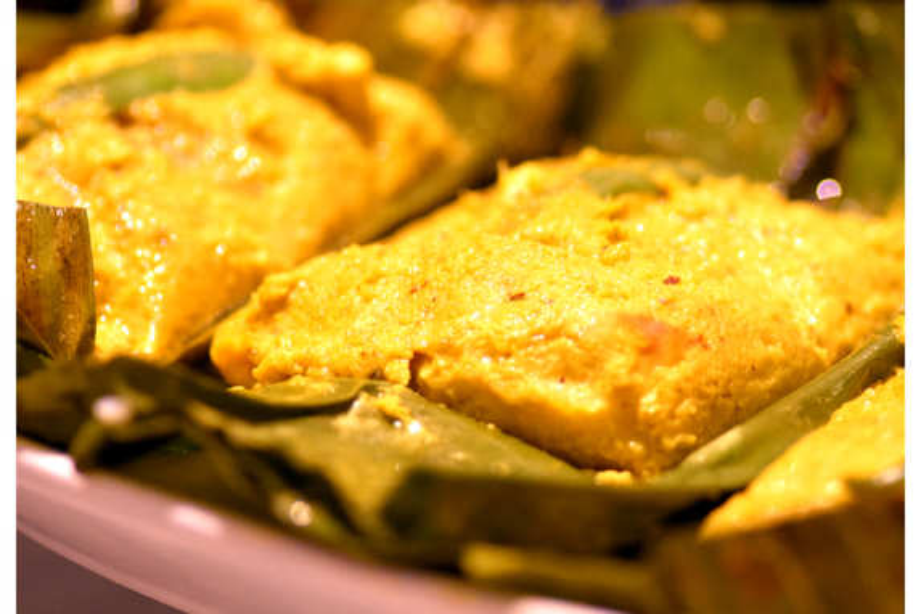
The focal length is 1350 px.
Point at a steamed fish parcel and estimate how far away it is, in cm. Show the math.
Pixel: (589, 304)
Endpoints: (217, 333), (902, 285)
Size in pixels = √((902 − 217)² + (333 − 285)²) = 687 px
Real size ≈ 10.0 cm
Depth = focal length × real size / size in pixels = 1350 × 10.0 / 687 = 19.7 cm
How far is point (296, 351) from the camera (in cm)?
19.6
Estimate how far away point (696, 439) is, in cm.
18.4
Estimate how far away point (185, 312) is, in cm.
21.6
